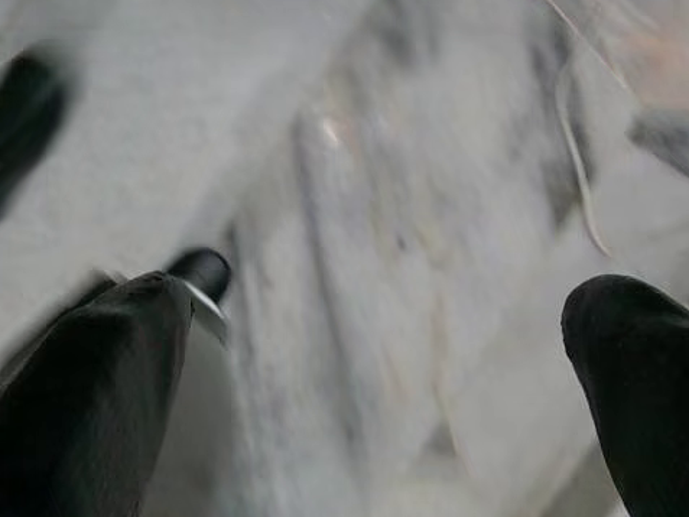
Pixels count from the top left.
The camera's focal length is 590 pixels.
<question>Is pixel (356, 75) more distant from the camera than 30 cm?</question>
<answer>yep</answer>
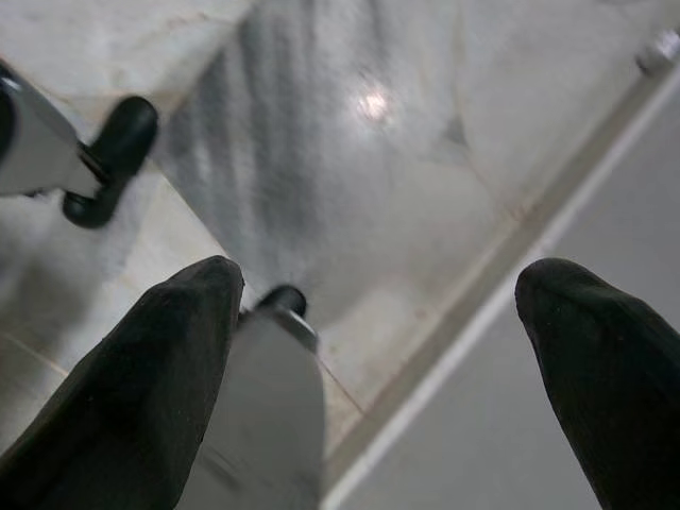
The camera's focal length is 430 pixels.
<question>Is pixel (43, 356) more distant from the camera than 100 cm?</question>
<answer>nope</answer>
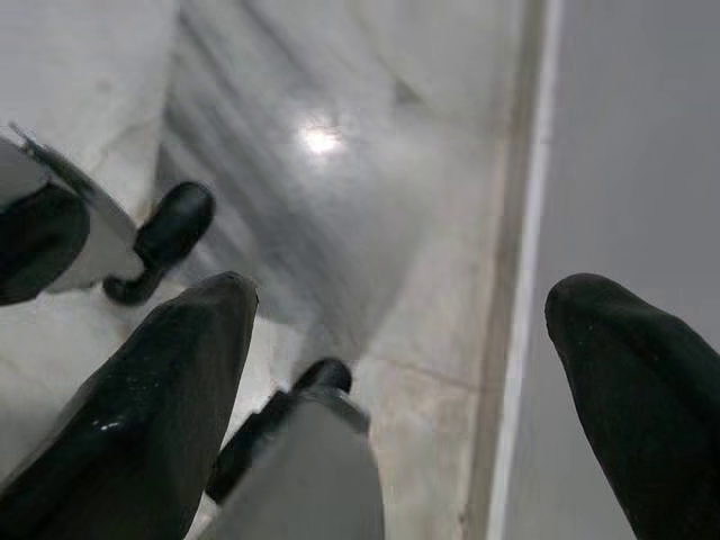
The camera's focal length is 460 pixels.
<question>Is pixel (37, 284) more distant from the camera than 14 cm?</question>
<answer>yep</answer>
